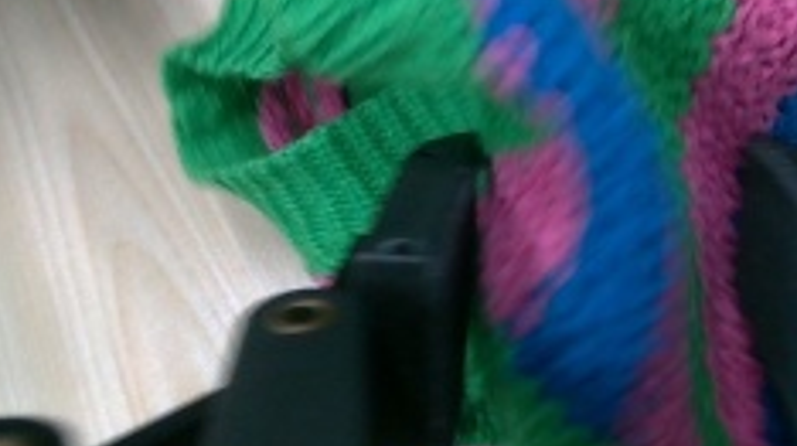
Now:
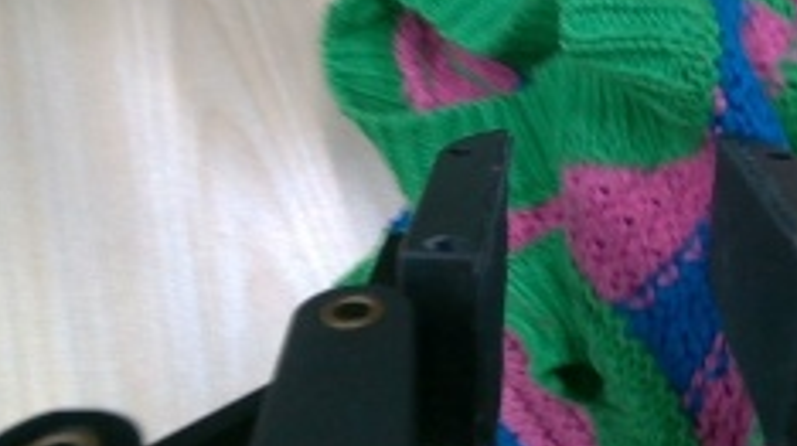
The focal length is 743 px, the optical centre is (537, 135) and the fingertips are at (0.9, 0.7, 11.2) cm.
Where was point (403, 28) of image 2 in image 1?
[263, 108]
